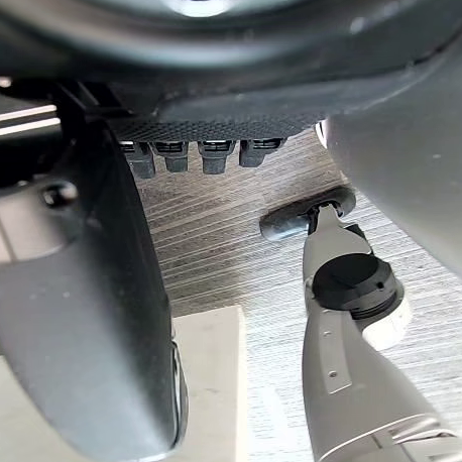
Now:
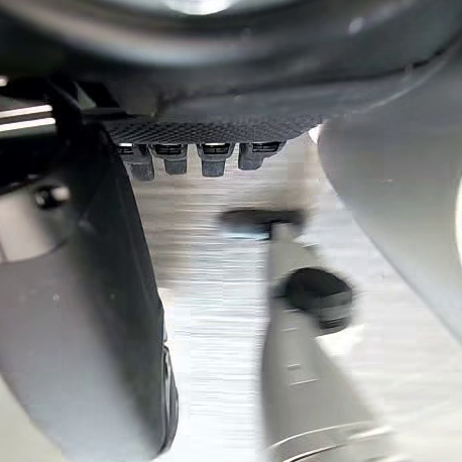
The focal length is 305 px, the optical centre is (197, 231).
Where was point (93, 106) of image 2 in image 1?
on the gripper
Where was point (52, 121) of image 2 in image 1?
on the gripper
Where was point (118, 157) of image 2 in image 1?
on the gripper
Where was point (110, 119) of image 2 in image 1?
on the gripper
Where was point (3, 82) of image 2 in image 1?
on the gripper
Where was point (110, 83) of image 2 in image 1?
on the gripper
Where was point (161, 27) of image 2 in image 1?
on the gripper
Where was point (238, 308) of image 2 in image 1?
hidden
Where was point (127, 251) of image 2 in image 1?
on the gripper
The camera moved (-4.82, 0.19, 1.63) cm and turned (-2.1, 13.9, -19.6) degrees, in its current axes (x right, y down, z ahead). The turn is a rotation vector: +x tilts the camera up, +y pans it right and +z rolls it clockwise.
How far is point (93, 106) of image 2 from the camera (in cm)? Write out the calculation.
Match in image 1: it moves with the camera, so can't triangulate
Depth by eye ≈ 6.1 cm
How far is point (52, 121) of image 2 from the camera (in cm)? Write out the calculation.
Match in image 1: it moves with the camera, so can't triangulate
Depth by eye ≈ 5.0 cm
